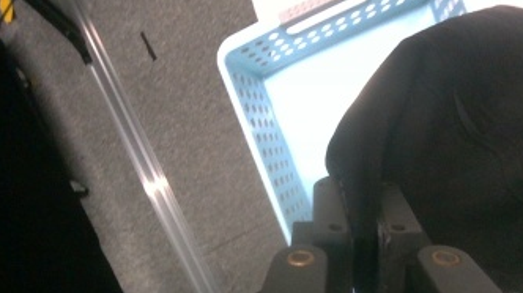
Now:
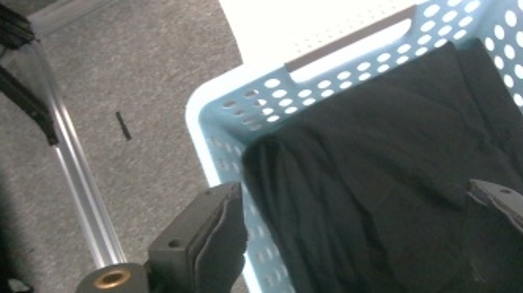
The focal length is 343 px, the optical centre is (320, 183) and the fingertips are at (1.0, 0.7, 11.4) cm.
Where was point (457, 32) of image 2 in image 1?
out of view
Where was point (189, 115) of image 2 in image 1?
[218, 59]
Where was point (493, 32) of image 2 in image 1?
out of view
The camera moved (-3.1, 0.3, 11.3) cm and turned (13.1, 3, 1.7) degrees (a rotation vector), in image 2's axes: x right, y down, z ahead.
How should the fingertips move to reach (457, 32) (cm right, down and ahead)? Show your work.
In image 1: out of view, so can't triangulate
Depth ~ 23.4 cm
Right of the camera ~ 9.5 cm
Down from the camera ~ -10.4 cm
From the fingertips = (right, down, depth) - fingertips = (9.5, -10.4, 23.4) - (1.0, 0.7, 11.4) = (8.5, -11.1, 12.0) cm
Between the fingers? no
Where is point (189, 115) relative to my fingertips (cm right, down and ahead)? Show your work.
In image 1: (218, 59)
Lens distortion: small
Without the rotation = (218, 59) rotated by (-13.1, -3, -1.7) degrees = (202, 144)
Parallax in y = 144 - 115 = 29 px
Pixels from centre = 144 - 183 = -39 px
Depth = (focal length * move down - pixels from centre * move ahead) / parallax = (343 * 0.3 - (-39) * 11.3) / 29 = (102.9 - (-440.7)) / 29 = 543.6 / 29 = 18.7 cm
Right of the camera = (x - centre x) * depth / focal length = (189 - 320) * 18.7 / 343 = -7.1 cm
Down from the camera = (y - centre y) * depth / focal length = (115 - 183) * 18.7 / 343 = -3.7 cm
From the fingertips = (right, down, depth) - fingertips = (-7.1, -3.7, 18.7) - (1.0, 0.7, 11.4) = (-8.1, -4.4, 7.3) cm
Between the fingers? no
